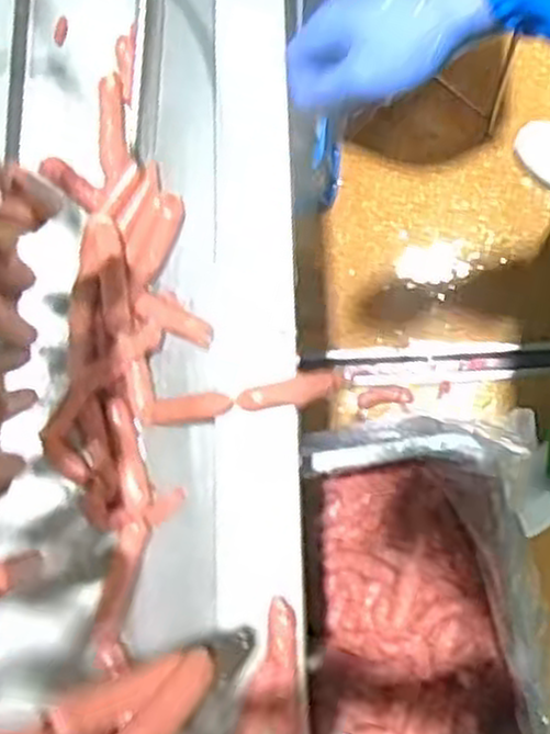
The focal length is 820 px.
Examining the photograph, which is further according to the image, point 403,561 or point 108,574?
point 403,561

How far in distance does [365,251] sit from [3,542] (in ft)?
2.495

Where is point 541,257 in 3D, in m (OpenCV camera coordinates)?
(0.452, -0.182, 1.349)

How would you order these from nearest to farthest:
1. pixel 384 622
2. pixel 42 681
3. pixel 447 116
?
pixel 42 681
pixel 384 622
pixel 447 116

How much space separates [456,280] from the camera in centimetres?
138.6

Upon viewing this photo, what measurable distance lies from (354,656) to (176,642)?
292 mm

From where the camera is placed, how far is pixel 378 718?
1.073 m

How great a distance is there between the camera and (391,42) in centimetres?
45.3

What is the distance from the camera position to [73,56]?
87.2 cm

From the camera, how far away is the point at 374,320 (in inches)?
54.90

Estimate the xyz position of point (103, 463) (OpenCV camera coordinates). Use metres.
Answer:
(-0.148, 0.077, 0.836)

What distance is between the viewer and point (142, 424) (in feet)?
2.736

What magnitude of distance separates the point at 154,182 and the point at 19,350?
0.283 m

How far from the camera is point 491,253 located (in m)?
1.368

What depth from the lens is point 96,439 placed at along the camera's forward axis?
0.836 m

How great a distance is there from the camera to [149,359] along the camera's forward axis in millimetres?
835

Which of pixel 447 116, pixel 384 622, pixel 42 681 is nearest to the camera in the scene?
pixel 42 681

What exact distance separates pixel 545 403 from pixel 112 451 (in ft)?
2.514

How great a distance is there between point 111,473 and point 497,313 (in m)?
0.768

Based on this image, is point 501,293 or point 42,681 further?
point 501,293

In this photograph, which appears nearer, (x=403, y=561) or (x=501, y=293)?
(x=403, y=561)

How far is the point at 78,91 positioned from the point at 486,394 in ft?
2.646

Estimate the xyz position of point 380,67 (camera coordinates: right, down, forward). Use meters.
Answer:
(0.060, -0.176, 0.462)
